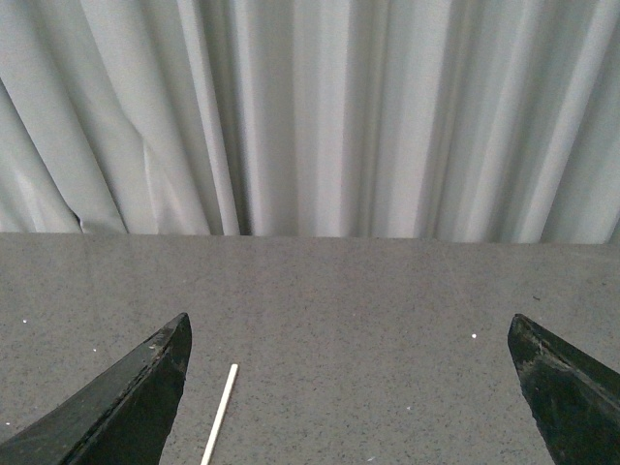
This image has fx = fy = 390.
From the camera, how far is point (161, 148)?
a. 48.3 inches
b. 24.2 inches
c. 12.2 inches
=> b.
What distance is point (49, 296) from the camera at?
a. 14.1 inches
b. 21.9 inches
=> b.
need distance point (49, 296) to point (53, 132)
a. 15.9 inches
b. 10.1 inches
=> b.
